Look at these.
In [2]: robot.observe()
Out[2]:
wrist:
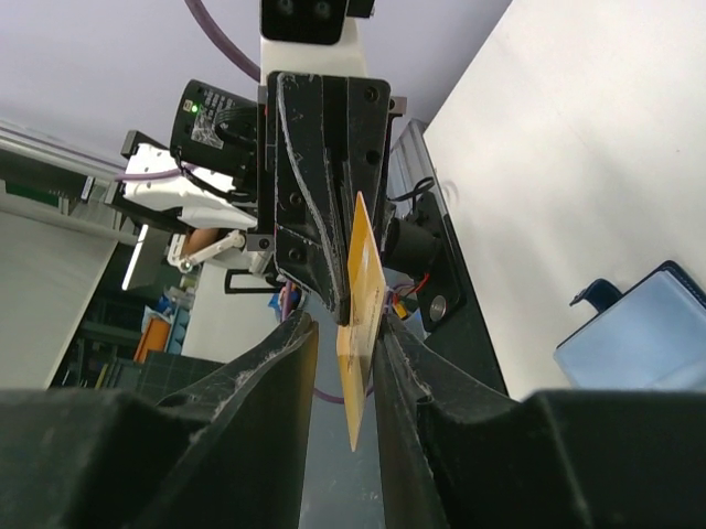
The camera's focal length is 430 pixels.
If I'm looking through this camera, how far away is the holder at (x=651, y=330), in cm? 26.6 cm
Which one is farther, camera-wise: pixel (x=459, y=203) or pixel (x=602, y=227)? pixel (x=459, y=203)
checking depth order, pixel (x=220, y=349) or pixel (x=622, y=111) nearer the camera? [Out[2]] pixel (x=622, y=111)
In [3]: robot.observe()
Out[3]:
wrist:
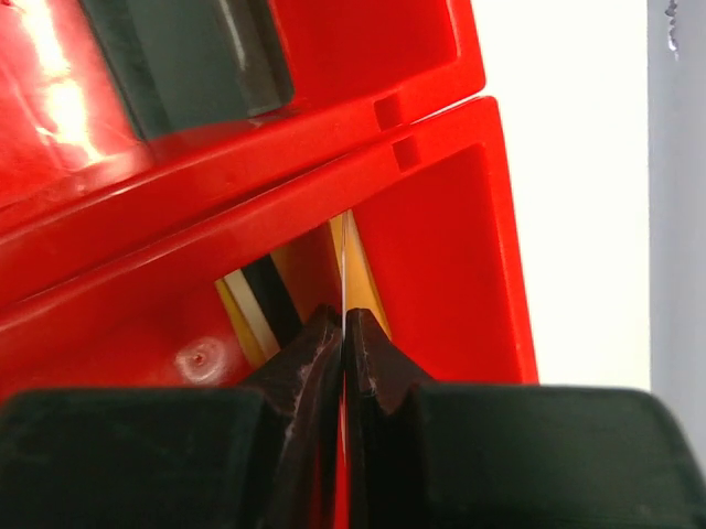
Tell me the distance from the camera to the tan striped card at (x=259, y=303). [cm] 16.2 cm
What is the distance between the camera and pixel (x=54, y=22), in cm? 11.7 cm
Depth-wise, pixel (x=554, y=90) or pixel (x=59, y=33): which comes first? pixel (x=59, y=33)
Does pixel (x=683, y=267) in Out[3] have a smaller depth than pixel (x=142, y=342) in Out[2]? yes
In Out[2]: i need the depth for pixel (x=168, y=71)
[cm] 64.1 cm
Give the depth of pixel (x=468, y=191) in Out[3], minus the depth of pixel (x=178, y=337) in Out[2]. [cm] -248.1 cm
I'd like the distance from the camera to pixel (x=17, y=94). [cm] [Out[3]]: 11.5 cm
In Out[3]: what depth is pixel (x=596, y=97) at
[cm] 27.9 cm
